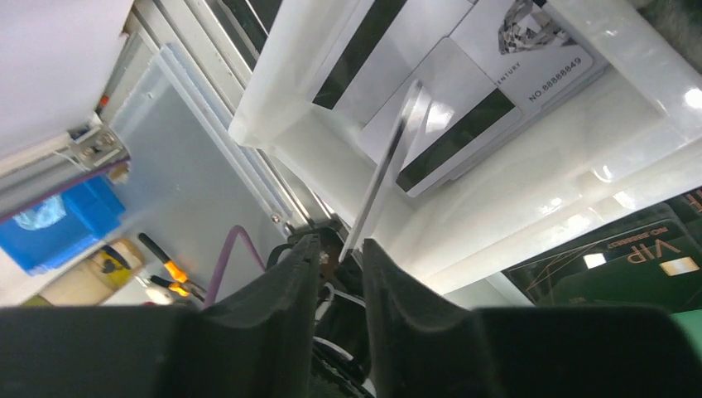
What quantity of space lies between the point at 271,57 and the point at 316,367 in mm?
207

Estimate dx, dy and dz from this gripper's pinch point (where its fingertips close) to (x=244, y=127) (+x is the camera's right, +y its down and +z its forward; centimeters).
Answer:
(-4.7, -5.4, 2.6)

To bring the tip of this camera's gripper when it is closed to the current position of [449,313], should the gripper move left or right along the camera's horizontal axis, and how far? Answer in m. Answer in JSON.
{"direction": "right", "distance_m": 0.024}

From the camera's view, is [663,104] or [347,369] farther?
[347,369]

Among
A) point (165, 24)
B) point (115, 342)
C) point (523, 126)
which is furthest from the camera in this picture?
point (165, 24)

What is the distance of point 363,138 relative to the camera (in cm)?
22.7

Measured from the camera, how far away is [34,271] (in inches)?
20.00

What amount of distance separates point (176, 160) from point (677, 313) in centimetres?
41.0

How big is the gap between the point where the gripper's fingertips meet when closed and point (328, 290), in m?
0.212

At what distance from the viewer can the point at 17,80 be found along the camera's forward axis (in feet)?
0.844

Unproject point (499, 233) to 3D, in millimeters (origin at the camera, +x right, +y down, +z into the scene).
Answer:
(59, 12, 135)

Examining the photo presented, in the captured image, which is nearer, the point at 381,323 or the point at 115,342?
the point at 115,342

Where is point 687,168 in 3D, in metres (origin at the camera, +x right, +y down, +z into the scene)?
(0.092, -0.009, 0.095)

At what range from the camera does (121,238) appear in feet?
1.865

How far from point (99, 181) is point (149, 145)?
0.526ft

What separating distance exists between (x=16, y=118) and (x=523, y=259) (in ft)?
1.311

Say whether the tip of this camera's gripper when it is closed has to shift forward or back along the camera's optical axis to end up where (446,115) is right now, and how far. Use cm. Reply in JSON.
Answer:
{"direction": "forward", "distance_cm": 4.2}

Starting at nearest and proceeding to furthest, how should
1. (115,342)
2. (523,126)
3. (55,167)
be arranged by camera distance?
(115,342) < (523,126) < (55,167)

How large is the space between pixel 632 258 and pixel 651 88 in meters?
0.121

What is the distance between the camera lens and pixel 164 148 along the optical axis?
375mm

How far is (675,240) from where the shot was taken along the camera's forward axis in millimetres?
161

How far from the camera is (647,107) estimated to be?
0.095 m

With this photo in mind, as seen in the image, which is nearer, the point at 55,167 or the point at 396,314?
the point at 396,314

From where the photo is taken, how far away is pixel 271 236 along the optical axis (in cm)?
36.6

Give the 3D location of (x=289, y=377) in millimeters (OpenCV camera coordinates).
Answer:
(-12, 39, 79)

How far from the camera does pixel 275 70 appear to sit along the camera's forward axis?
0.149 meters

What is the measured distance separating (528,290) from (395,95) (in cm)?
14.3
